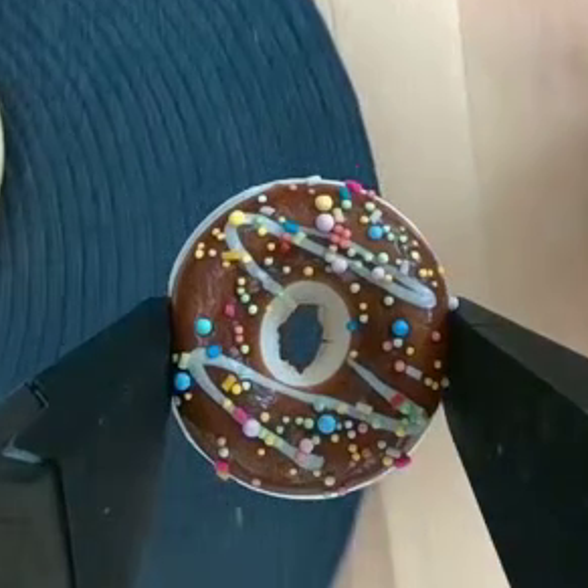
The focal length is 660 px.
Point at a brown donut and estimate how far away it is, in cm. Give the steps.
Pixel: (306, 429)
Edge pixels: (307, 180), (317, 495)
Apparent size = sqrt((317 - 307)^2 + (495 - 180)^2) = 315 px
True size ≈ 4.7 cm
Distance from the camera = focal length * true size / apparent size = 660 * 4.7 / 315 = 9.8 cm
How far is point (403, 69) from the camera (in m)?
0.196
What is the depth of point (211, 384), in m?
0.097
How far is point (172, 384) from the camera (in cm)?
9.8
